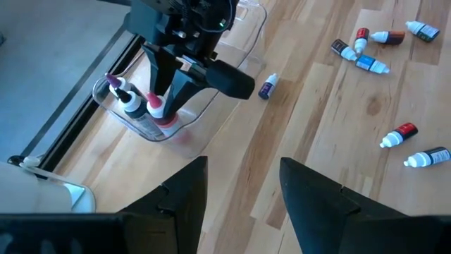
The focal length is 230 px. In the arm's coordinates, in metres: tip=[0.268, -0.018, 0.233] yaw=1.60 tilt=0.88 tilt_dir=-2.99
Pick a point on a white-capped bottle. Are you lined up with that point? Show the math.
White-capped bottle: at (426, 158)
Going straight down, the gripper lands at: (261, 227)
Gap right in the picture ≈ 0.213 m
Gap up in the picture ≈ 0.071 m
Picture right, in the arm's axes = (cos(yaw), sin(yaw)) = (cos(1.60), sin(1.60)) = (-0.029, 1.000)
Picture up, in the arm's axes = (-sin(yaw), cos(yaw)) = (-1.000, -0.029)
Move = gap right × picture right + gap up × picture up = 0.213 × (-0.029, 1.000) + 0.071 × (-1.000, -0.029) = (-0.077, 0.211) m
New position = tip + move = (0.268, -0.018) + (-0.077, 0.211) = (0.191, 0.193) m
Length of the move = √((-0.077)² + 0.211²) = 0.225 m
Lined up (within 0.02 m)? 0.225 ≥ 0.02, so no
